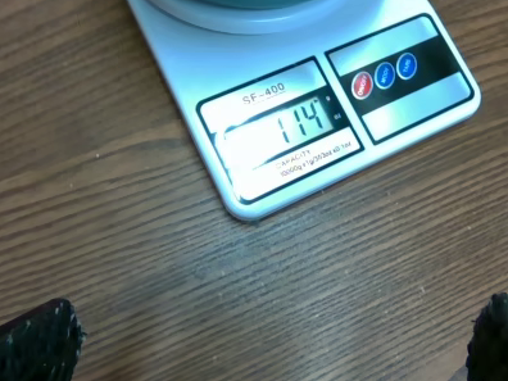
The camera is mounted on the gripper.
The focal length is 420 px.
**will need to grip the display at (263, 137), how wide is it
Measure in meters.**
Around 0.021 m across.

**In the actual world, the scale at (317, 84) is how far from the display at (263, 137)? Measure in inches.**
Roughly 1.6 in.

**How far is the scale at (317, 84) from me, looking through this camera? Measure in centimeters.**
Looks like 21.2 cm.

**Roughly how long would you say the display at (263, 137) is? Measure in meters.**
0.055 m.

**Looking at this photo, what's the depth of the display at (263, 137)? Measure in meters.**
It's roughly 0.202 m from the lens.

